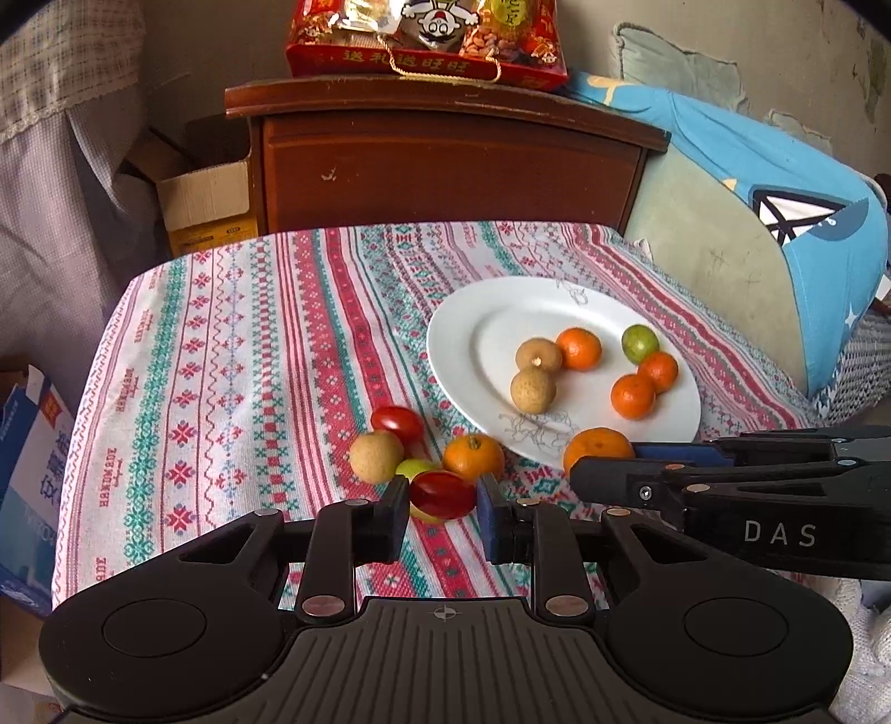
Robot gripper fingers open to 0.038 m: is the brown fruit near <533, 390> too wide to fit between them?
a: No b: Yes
a
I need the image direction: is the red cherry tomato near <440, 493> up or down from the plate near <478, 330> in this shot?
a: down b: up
a
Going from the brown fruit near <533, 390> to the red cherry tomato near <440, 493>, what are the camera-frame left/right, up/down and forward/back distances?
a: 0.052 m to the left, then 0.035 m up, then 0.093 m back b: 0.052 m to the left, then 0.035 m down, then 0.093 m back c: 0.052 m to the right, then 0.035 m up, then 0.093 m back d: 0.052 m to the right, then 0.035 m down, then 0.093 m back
b
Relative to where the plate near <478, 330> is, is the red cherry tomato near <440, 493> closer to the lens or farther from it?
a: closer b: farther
a
